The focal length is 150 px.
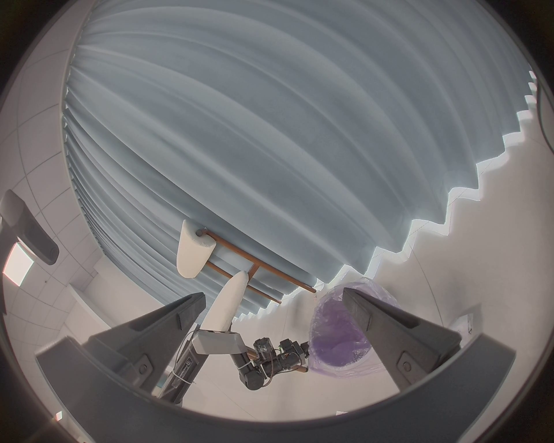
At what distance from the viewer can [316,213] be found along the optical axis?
512mm

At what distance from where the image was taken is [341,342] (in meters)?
0.29

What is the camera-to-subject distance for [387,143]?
30.5cm

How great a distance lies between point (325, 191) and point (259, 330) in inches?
43.43

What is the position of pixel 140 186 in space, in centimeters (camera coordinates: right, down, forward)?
(-77.3, -20.2, 65.3)

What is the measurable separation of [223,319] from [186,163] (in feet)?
2.02

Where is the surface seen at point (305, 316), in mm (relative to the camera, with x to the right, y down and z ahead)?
(165, 527, 734)

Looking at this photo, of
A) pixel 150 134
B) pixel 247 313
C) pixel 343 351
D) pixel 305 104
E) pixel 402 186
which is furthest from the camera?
pixel 247 313

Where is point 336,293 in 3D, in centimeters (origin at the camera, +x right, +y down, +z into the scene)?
(16.8, 20.1, 37.5)

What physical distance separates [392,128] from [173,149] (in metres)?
0.76

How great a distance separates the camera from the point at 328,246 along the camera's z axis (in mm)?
523

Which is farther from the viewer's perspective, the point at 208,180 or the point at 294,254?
the point at 294,254

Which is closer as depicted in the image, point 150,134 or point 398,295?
point 398,295

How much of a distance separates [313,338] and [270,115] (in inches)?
23.99

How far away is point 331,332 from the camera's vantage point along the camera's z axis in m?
0.33

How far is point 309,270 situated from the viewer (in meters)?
0.70

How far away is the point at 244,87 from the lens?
1.010 feet

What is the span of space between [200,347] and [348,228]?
0.62 metres

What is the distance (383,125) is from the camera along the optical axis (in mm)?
271

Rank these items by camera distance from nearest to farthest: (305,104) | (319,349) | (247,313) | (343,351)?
(343,351) → (319,349) → (305,104) → (247,313)

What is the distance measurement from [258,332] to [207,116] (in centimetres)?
132.7

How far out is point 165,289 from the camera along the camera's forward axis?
1.58 metres

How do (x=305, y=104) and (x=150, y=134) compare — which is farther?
(x=150, y=134)
